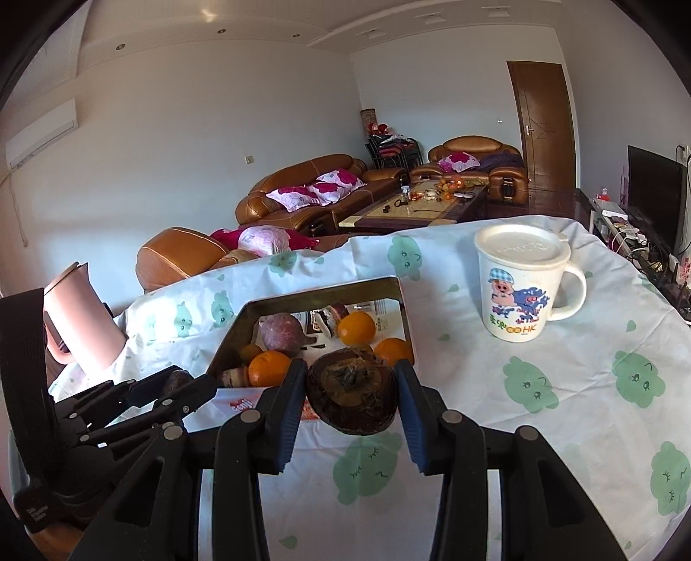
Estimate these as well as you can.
Q1. Which of the dark fruit at 351,386 or the white mug would a ball rolled straight from the camera at constant speed take longer to hit, if aimed at each in turn?
A1. the white mug

Q2. In photo terms, if a rope tied to the white mug is pulled rightwards, does the white mug move toward the centre or away from the centre?
A2. away from the centre

Q3. In a re-render with exponential distance fog, which would show stronger contrast, the dark fruit at 351,386 or the white mug?
A3. the dark fruit

Q4. If the white mug gets towed away from the middle of the image, which side goes first, left or right?
A4. right

